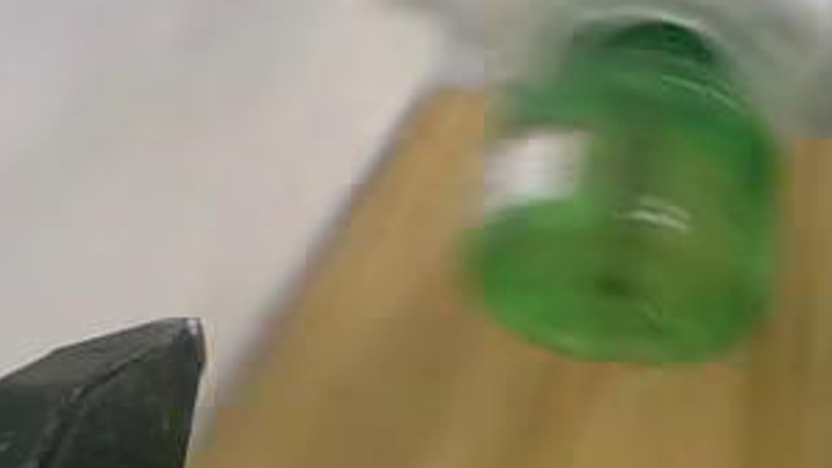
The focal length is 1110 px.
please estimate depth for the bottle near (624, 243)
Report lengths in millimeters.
The depth is 146mm.
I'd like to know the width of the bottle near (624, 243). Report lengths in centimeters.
I'd estimate 4.2cm.
